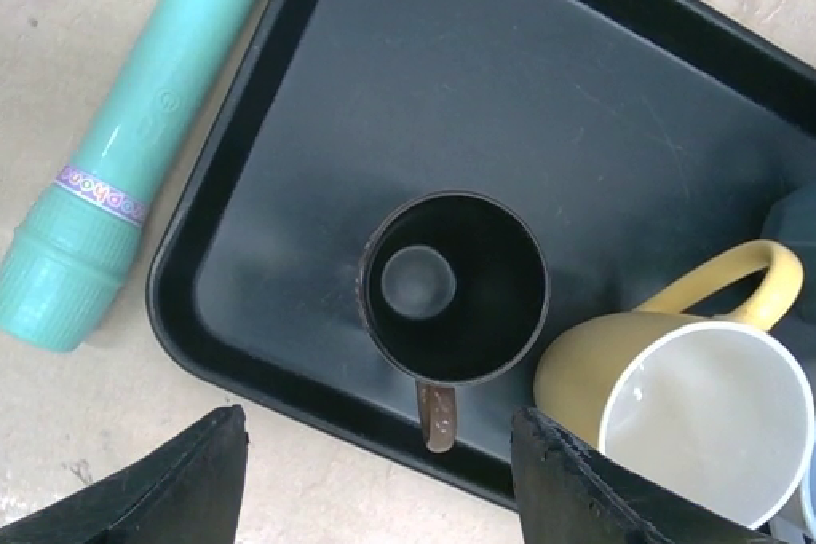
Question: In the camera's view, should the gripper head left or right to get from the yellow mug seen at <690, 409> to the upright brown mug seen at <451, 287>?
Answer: left

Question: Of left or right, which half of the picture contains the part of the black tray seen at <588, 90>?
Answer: right

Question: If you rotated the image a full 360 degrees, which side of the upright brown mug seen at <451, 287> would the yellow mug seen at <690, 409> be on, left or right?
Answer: right

